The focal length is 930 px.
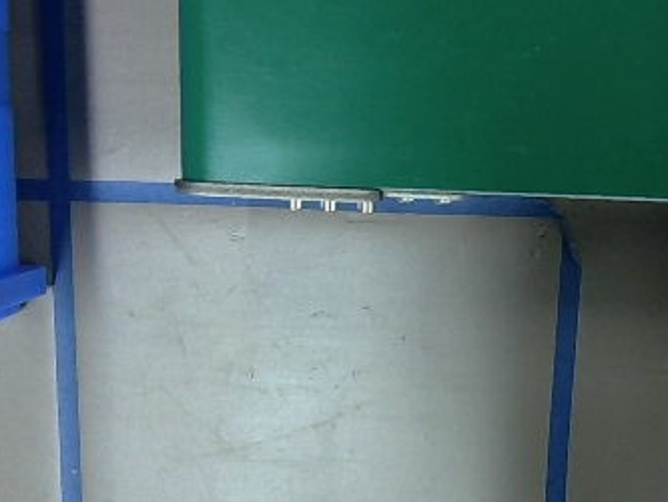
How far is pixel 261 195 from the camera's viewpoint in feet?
1.22

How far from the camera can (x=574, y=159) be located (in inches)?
13.90

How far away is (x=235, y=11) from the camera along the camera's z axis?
1.196 ft

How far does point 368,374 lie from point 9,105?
201 millimetres

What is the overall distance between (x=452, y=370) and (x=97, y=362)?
0.17 m

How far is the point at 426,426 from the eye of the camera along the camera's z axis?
1.465ft

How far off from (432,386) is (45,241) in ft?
0.64

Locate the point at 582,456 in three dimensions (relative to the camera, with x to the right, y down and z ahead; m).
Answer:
(0.121, 0.100, 0.438)

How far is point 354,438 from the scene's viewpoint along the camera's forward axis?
0.45m

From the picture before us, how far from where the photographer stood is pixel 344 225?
0.44 metres

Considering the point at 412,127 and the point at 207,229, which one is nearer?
the point at 412,127

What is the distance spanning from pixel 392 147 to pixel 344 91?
28 millimetres

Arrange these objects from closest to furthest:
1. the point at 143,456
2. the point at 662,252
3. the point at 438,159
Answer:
the point at 438,159 → the point at 662,252 → the point at 143,456

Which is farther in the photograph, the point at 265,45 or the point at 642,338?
the point at 642,338

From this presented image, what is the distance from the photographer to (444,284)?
43.7 centimetres

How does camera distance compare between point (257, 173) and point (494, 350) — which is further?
point (494, 350)

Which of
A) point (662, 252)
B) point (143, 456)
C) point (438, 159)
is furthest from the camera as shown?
point (143, 456)

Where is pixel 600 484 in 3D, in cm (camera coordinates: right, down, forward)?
(13.0, 11.5, 43.9)

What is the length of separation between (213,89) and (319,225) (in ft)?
0.31

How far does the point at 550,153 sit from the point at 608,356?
0.413ft

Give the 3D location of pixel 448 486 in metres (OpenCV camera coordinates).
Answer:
(0.056, 0.116, 0.449)

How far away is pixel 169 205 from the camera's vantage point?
1.473 ft

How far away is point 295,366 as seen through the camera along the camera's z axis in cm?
45.1
